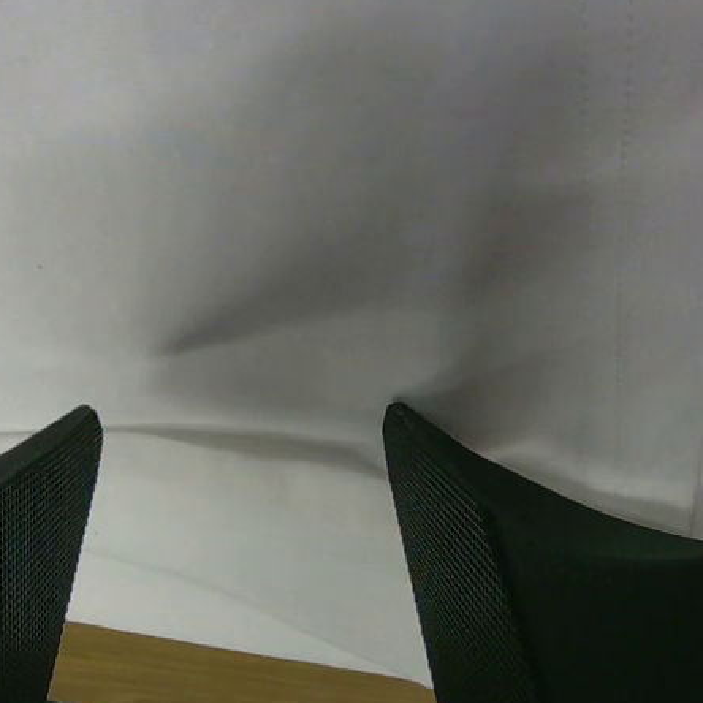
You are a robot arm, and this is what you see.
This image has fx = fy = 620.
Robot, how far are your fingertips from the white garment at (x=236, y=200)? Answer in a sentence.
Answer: The white garment at (x=236, y=200) is located 5.2 centimeters from the end effector's fingertips.
